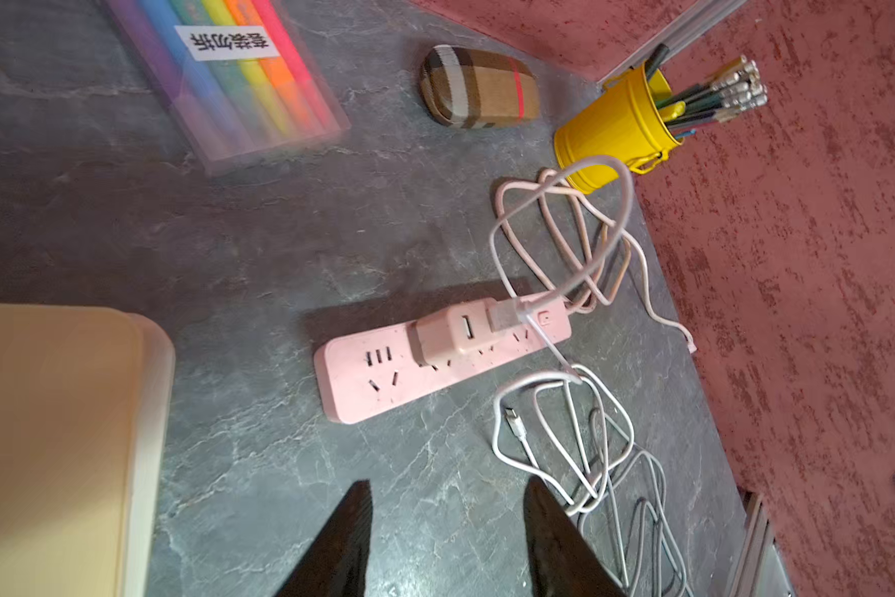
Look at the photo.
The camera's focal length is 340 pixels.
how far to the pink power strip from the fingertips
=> Approx. 10.7 cm
